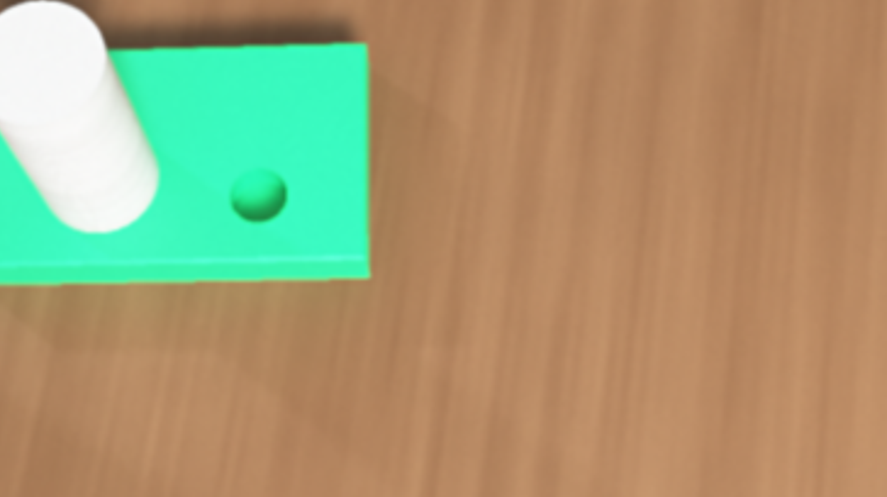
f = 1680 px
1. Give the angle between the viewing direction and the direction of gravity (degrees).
19 degrees.
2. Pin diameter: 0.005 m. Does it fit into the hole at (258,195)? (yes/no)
Yes.
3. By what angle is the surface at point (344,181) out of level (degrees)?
0 degrees.
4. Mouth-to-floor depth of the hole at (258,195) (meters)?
0.006 m.
